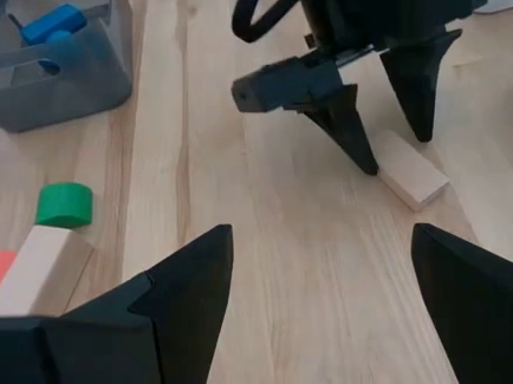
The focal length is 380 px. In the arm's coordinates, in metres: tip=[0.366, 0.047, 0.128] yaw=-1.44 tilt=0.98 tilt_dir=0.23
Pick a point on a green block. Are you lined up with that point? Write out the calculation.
Green block: at (65, 196)
Going straight down, the gripper lands at: (338, 340)
Offset right in the picture ≈ -0.186 m
Offset up in the picture ≈ 0.095 m
Picture right, in the arm's axes = (cos(yaw), sin(yaw)) = (cos(-1.44), sin(-1.44)) = (0.130, -0.991)
Picture up, in the arm's axes = (-sin(yaw), cos(yaw)) = (0.991, 0.130)
Move = offset right × picture right + offset up × picture up = -0.186 × (0.130, -0.991) + 0.095 × (0.991, 0.130) = (0.070, 0.197) m
New position = tip + move = (0.366, 0.047) + (0.070, 0.197) = (0.436, 0.244) m
Length of the move = √(0.070² + 0.197²) = 0.209 m
Lined up (within 0.02 m)? 0.209 ≥ 0.02, so no
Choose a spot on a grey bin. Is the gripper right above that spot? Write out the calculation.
Grey bin: at (41, 84)
Going straight down, the gripper lands at: (338, 340)
Offset right in the picture ≈ -0.219 m
Offset up in the picture ≈ 0.184 m
Picture right, in the arm's axes = (cos(yaw), sin(yaw)) = (cos(-1.44), sin(-1.44)) = (0.130, -0.991)
Picture up, in the arm's axes = (-sin(yaw), cos(yaw)) = (0.991, 0.130)
Move = offset right × picture right + offset up × picture up = -0.219 × (0.130, -0.991) + 0.184 × (0.991, 0.130) = (0.154, 0.241) m
New position = tip + move = (0.366, 0.047) + (0.154, 0.241) = (0.520, 0.288) m
Length of the move = √(0.154² + 0.241²) = 0.286 m
Lined up (within 0.02 m)? 0.286 ≥ 0.02, so no
